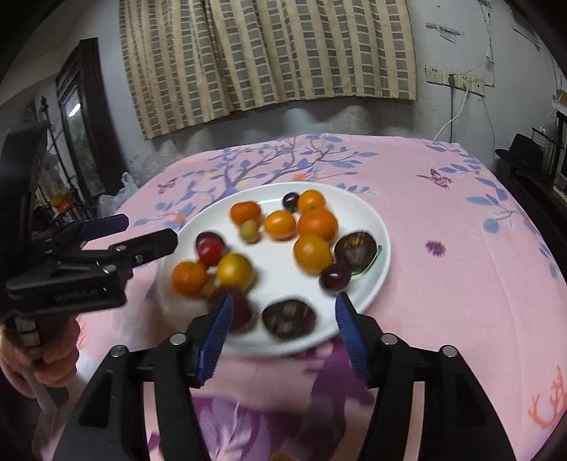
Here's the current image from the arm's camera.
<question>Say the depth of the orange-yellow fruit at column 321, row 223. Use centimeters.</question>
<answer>22.7 cm</answer>
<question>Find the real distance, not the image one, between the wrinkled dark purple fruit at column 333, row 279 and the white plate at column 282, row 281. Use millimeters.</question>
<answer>61 mm</answer>
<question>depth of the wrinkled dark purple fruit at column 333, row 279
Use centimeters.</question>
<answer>18.0 cm</answer>
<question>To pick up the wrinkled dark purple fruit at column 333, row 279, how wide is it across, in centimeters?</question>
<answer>2.8 cm</answer>
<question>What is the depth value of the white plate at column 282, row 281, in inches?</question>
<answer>8.7 in</answer>
